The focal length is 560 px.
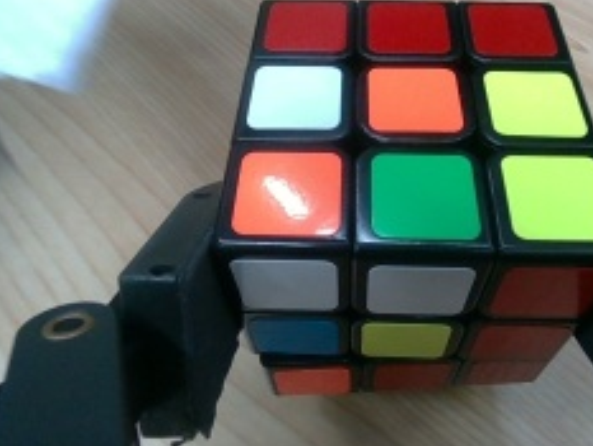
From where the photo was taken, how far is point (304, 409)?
0.436 feet

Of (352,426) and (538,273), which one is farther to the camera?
(352,426)

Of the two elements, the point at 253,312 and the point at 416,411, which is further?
the point at 416,411

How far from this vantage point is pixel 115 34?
0.219 metres

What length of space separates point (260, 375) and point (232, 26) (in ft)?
0.460

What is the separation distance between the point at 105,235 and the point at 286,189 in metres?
0.110

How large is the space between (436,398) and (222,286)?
7.8 cm

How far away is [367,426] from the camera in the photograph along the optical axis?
129 mm

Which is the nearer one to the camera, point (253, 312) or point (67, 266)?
point (253, 312)

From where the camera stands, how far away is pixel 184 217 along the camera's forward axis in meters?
0.079

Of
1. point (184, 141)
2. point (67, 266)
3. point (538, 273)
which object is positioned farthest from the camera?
point (184, 141)

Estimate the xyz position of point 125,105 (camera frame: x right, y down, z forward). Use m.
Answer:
(-0.058, -0.041, 0.196)

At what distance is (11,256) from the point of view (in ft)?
0.538

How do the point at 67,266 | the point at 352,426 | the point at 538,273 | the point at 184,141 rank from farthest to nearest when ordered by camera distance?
the point at 184,141
the point at 67,266
the point at 352,426
the point at 538,273

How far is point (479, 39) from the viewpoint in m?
0.081

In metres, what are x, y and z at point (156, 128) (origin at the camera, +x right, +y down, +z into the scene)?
(-0.046, -0.032, 0.189)

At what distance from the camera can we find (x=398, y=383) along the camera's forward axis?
0.102 meters

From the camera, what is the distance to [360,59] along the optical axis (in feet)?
0.267

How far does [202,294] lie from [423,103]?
3.9cm

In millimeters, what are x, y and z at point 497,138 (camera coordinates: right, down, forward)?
(27, -11, 71)

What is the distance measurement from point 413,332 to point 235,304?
2.7cm

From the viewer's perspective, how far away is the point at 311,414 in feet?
0.433

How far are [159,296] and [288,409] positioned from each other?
8.0 centimetres
